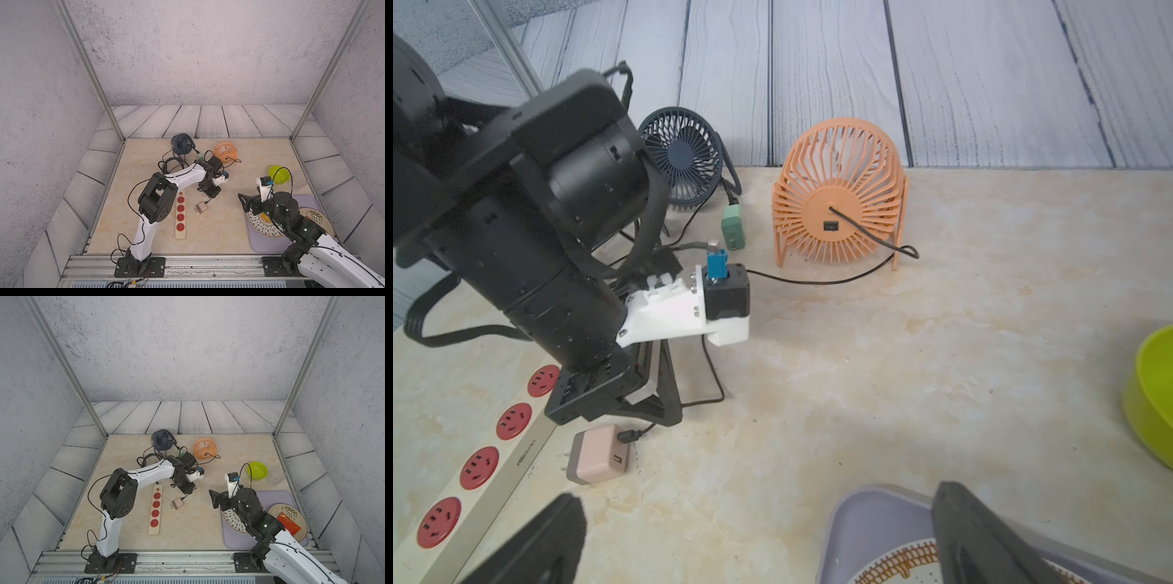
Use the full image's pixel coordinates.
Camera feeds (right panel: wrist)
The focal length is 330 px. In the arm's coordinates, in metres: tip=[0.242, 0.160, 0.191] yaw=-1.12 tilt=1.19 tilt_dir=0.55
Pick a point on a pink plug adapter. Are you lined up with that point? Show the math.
Pink plug adapter: at (597, 456)
Where the gripper would land if lowered vertically: (808, 570)
Offset right in the image ≈ -0.178 m
Offset up in the image ≈ 0.077 m
Image right, in the arm's axes = (cos(yaw), sin(yaw)) = (cos(-1.12), sin(-1.12)) = (0.436, -0.900)
Image up, in the arm's axes = (-sin(yaw), cos(yaw)) = (0.900, 0.436)
Move = offset right × image right + offset up × image up = -0.178 × (0.436, -0.900) + 0.077 × (0.900, 0.436) = (-0.008, 0.194) m
Goal = tip + move = (0.242, 0.160) + (-0.008, 0.194) = (0.234, 0.354) m
Length of the move = √((-0.008)² + 0.194²) = 0.194 m
Lined up (within 0.02 m)? 0.194 ≥ 0.02, so no
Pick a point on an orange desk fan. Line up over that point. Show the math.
Orange desk fan: at (836, 202)
Where the gripper would land if lowered vertically: (808, 570)
Offset right in the image ≈ 0.067 m
Offset up in the image ≈ 0.261 m
Image right, in the arm's axes = (cos(yaw), sin(yaw)) = (cos(-1.12), sin(-1.12)) = (0.436, -0.900)
Image up, in the arm's axes = (-sin(yaw), cos(yaw)) = (0.900, 0.436)
Move = offset right × image right + offset up × image up = 0.067 × (0.436, -0.900) + 0.261 × (0.900, 0.436) = (0.264, 0.053) m
Goal = tip + move = (0.242, 0.160) + (0.264, 0.053) = (0.506, 0.213) m
Length of the move = √(0.264² + 0.053²) = 0.269 m
Lined up already (within 0.02 m)? 0.269 ≥ 0.02, so no
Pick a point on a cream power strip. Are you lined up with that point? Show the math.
Cream power strip: at (477, 466)
Where the gripper would land if lowered vertically: (808, 570)
Offset right in the image ≈ -0.295 m
Offset up in the image ≈ 0.072 m
Image right, in the arm's axes = (cos(yaw), sin(yaw)) = (cos(-1.12), sin(-1.12)) = (0.436, -0.900)
Image up, in the arm's axes = (-sin(yaw), cos(yaw)) = (0.900, 0.436)
Move = offset right × image right + offset up × image up = -0.295 × (0.436, -0.900) + 0.072 × (0.900, 0.436) = (-0.064, 0.297) m
Goal = tip + move = (0.242, 0.160) + (-0.064, 0.297) = (0.178, 0.457) m
Length of the move = √((-0.064)² + 0.297²) = 0.304 m
Lined up (within 0.02 m)? 0.304 ≥ 0.02, so no
